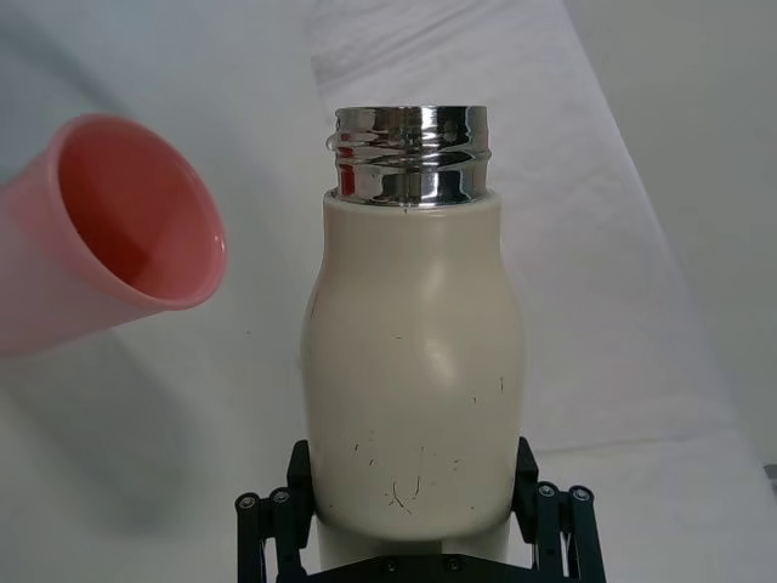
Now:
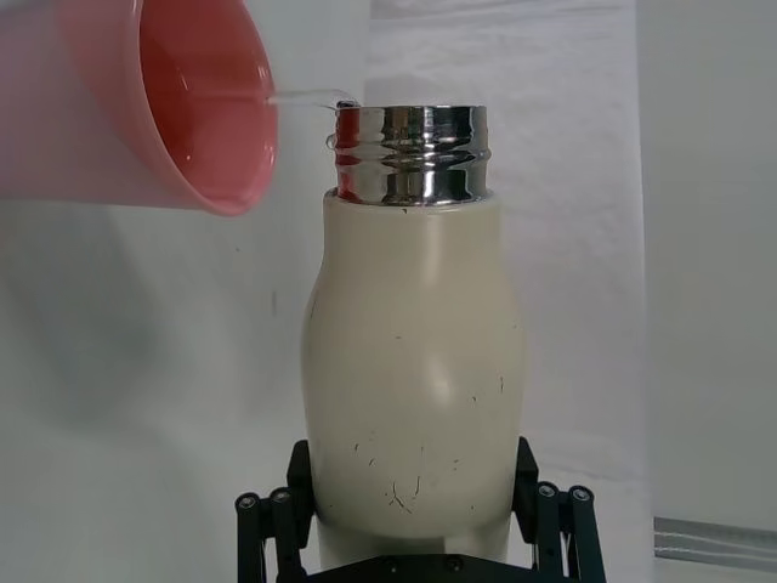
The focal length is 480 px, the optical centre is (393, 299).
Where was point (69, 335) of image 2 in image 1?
[107, 453]
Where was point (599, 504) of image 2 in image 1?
[690, 469]
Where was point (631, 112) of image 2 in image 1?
[586, 79]
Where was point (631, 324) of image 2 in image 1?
[658, 278]
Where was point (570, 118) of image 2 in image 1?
[529, 105]
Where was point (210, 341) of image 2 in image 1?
[243, 421]
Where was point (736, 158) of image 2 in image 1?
[715, 82]
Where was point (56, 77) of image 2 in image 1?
[14, 244]
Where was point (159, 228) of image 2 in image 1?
[165, 335]
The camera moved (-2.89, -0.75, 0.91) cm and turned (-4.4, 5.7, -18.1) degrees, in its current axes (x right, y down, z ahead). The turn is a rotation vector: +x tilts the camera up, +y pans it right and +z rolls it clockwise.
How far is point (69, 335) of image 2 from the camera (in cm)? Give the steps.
Same point in image 1: (107, 453)
Lens distortion: small
Without the rotation = (107, 453) rotated by (4.4, -5.7, 18.1) degrees = (13, 315)
Shift in x = 13 - 69 = -56 px
Pixels from centre = 13 - 393 = -380 px
Depth = (focal length × move right - pixels from centre × move ahead) / shift = (480 × (-2.89) - (-380) × 0.91) / (-56) = (-1387.2 - (-345.8)) / (-56) = -1041.4 / (-56) = 18.6 cm
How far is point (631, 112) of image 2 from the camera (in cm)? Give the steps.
Same point in image 1: (586, 79)
Lens distortion: small
Without the rotation = (586, 79) rotated by (4.4, -5.7, 18.1) degrees = (602, 108)
Shift in x = 602 - 631 = -29 px
Pixels from centre = 602 - 393 = 209 px
Depth = (focal length × move right - pixels from centre × move ahead) / shift = (480 × (-2.89) - 209 × 0.91) / (-29) = (-1387.2 - 190.19) / (-29) = -1577.39 / (-29) = 54.4 cm
